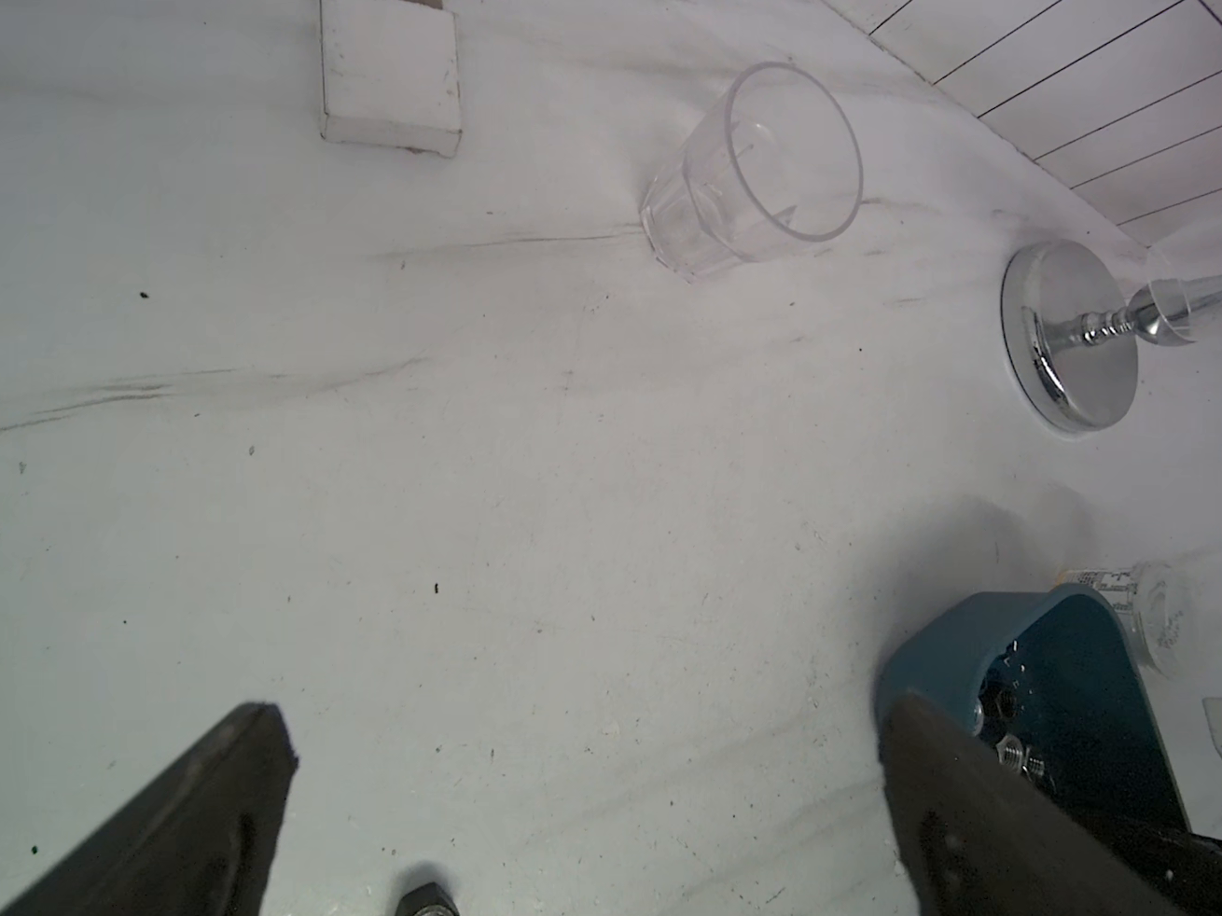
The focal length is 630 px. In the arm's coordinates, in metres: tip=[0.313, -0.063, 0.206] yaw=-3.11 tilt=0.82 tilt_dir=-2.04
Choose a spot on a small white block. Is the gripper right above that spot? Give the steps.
Small white block: pixel (388, 41)
Where the gripper would land: (351, 595)
Gap right in the image ≈ -0.003 m
Gap up in the image ≈ 0.228 m
Image right, in the arm's axes = (cos(yaw), sin(yaw)) = (cos(-3.11), sin(-3.11)) = (-1.000, -0.032)
Image up, in the arm's axes = (-sin(yaw), cos(yaw)) = (0.032, -1.000)
Move = gap right × image right + gap up × image up = -0.003 × (-1.000, -0.032) + 0.228 × (0.032, -1.000) = (0.010, -0.228) m
Target = tip + move = (0.313, -0.063) + (0.010, -0.228) = (0.323, -0.291) m
Distance to move = √(0.010² + (-0.228)²) = 0.228 m
Lined up (within 0.02 m)? 0.228 ≥ 0.02, so no
